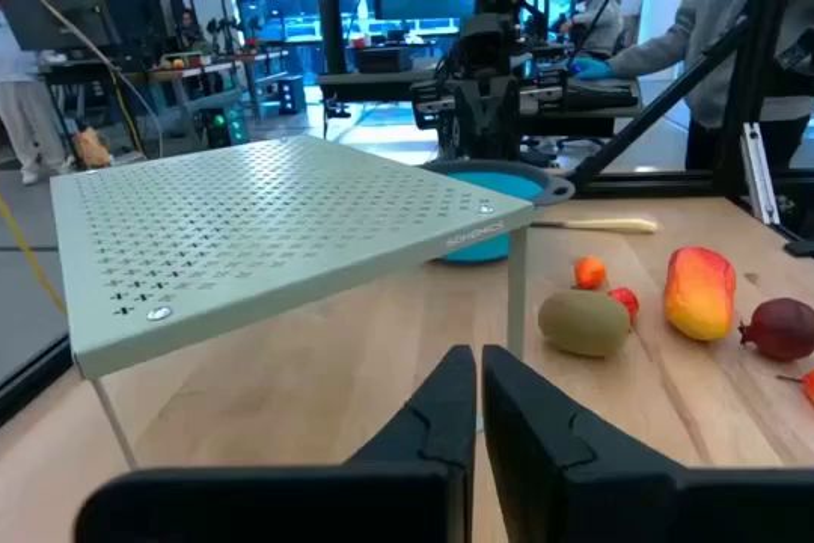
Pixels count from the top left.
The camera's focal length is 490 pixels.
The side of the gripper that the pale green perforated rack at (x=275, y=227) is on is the left.
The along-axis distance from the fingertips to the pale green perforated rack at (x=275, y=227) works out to 168 mm.
